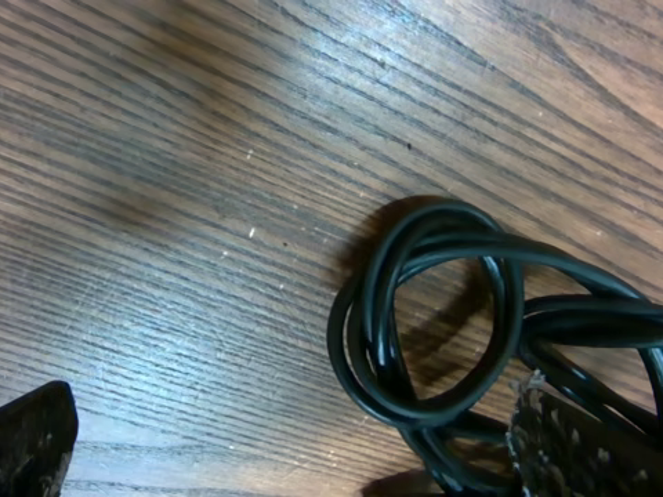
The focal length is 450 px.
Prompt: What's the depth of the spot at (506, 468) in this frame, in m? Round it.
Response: 0.18 metres

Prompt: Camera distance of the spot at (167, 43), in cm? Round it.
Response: 11 centimetres

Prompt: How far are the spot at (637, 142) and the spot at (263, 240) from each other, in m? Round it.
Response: 0.12 metres

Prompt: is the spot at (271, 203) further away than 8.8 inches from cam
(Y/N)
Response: N

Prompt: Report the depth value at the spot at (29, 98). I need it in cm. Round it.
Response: 11 centimetres

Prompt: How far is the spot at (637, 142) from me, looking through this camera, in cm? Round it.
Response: 14 centimetres

